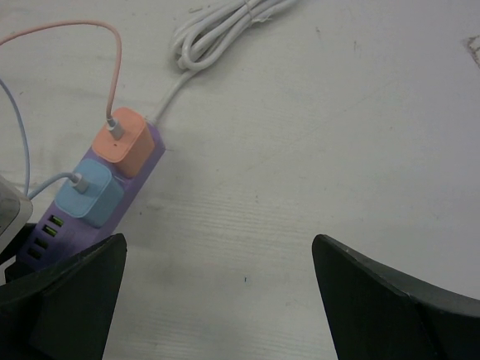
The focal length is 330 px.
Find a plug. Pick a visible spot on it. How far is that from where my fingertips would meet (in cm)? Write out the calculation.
Where the fingertips would meet: pixel (218, 243), depth ≈ 14.9 cm
Plug: pixel (93, 203), depth ≈ 23.4 cm
Ahead = object depth - fingertip depth = 23.4 - 14.9 = 8.5 cm
Right of the fingertips ≈ -9.1 cm
Down from the fingertips ≈ -1.8 cm
Straight-line distance = √(ahead² + right² + down²) = √(8.5² + (-9.1)² + (-1.8)²) = 12.6 cm
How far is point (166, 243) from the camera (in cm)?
29.5
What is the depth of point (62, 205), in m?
0.230
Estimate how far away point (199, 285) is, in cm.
28.8
